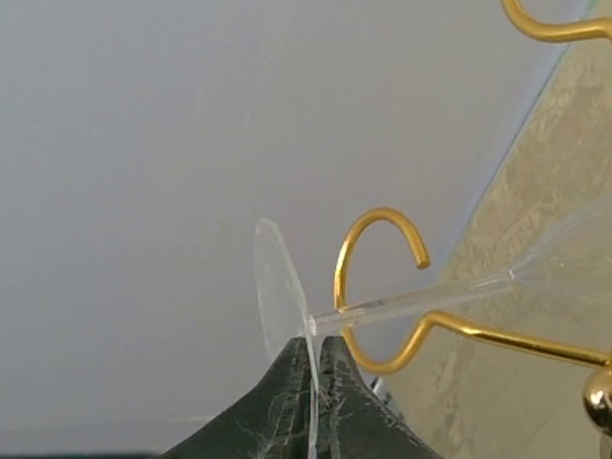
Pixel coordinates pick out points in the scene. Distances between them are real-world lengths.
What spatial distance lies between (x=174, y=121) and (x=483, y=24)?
25.0 centimetres

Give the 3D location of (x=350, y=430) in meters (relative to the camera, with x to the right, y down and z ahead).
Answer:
(0.007, 0.029, 0.084)

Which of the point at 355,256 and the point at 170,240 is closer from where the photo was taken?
the point at 170,240

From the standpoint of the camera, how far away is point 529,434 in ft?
1.564

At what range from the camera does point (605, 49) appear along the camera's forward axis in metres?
0.447

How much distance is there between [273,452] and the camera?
0.077 m

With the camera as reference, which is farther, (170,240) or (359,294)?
(359,294)

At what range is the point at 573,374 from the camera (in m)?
0.445

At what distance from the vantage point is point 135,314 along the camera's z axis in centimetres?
50.8

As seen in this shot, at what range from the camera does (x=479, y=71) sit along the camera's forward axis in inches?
19.11

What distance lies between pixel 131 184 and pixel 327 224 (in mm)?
172

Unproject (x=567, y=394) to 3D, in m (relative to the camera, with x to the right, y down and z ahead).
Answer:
(0.208, 0.131, 0.449)

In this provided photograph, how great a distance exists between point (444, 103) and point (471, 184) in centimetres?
9.5

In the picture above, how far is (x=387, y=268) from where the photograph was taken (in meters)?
0.583

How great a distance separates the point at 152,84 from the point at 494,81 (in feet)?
0.918

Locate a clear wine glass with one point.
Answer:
[277, 288]

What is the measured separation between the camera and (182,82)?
1.347ft
